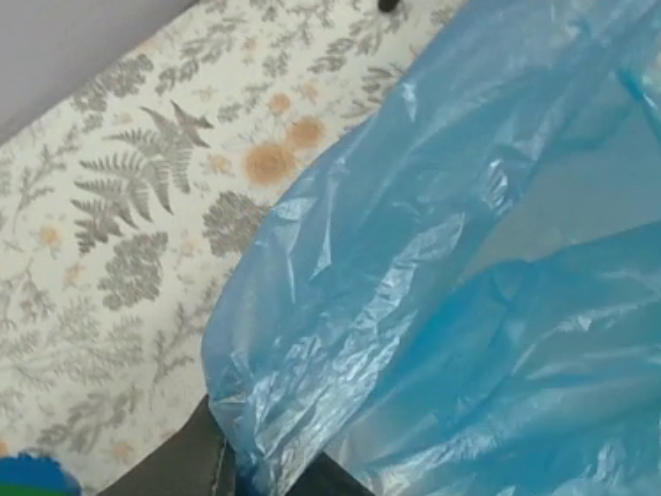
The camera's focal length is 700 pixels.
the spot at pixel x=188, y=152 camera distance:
23.0 inches
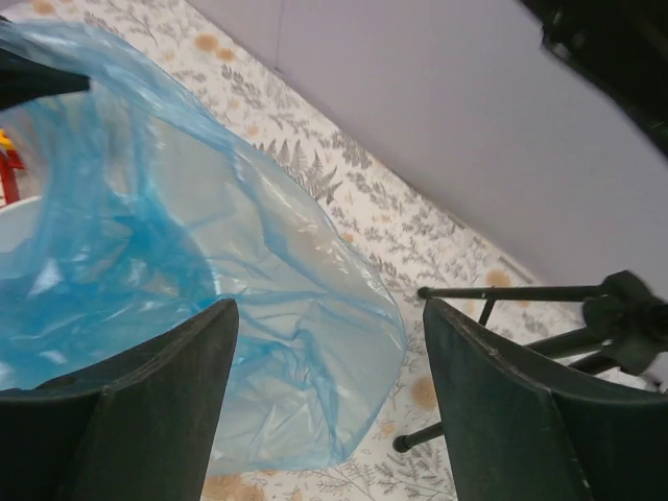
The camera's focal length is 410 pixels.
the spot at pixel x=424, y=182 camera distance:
25.2 inches
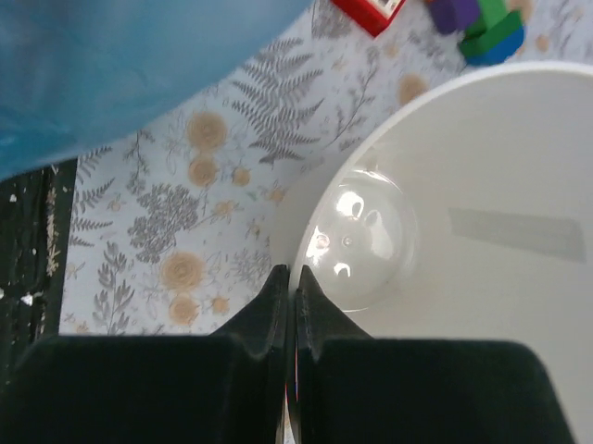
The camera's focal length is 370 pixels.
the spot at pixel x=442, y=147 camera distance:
7.8 inches
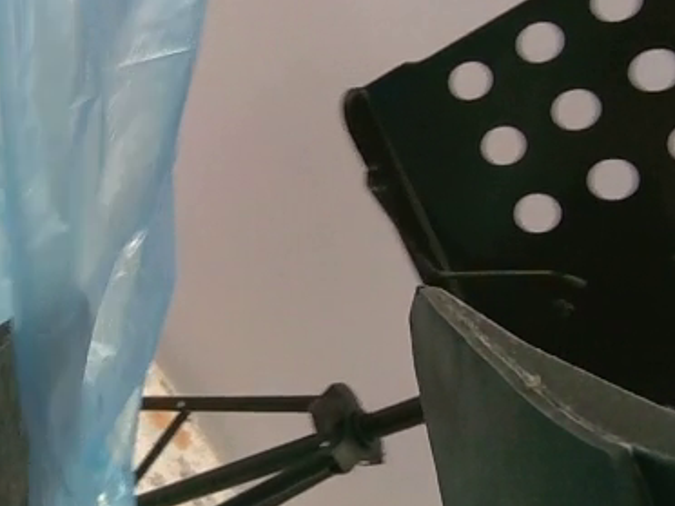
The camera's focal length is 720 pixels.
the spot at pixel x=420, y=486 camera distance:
32.3 inches
